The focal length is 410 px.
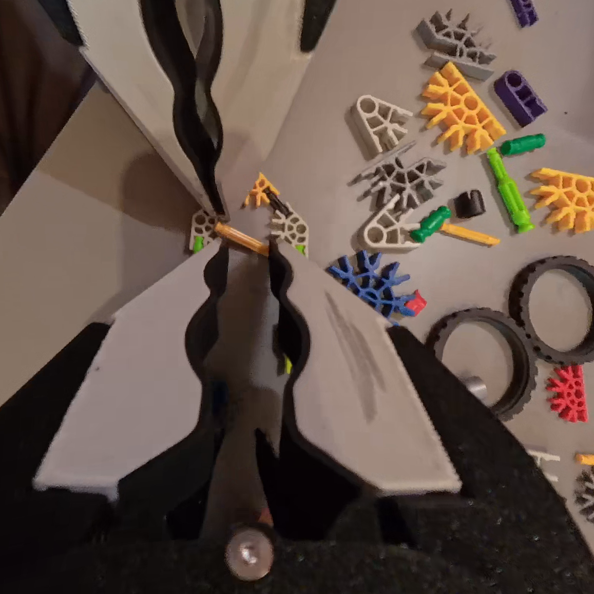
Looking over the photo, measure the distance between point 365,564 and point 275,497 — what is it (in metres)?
0.107

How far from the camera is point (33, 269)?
13.5cm

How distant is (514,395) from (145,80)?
0.560 ft

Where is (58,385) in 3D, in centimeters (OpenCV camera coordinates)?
(-4.6, 1.7, 7.5)

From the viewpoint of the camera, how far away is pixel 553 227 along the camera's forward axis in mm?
189

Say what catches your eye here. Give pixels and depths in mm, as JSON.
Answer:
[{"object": "pale connector", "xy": [202, 226], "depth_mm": 148}, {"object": "orange rod", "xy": [240, 237], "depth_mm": 150}]

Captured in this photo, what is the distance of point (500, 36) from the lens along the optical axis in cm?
19.1

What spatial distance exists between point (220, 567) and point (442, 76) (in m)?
0.195

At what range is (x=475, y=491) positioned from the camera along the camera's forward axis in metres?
0.067

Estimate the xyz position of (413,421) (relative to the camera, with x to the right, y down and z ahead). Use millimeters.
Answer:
(20, 22, 77)

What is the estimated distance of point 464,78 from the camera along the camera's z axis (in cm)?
18.5

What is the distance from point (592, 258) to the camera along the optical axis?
0.633 ft

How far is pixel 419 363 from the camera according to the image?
0.294ft

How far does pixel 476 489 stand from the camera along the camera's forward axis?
6.7 cm
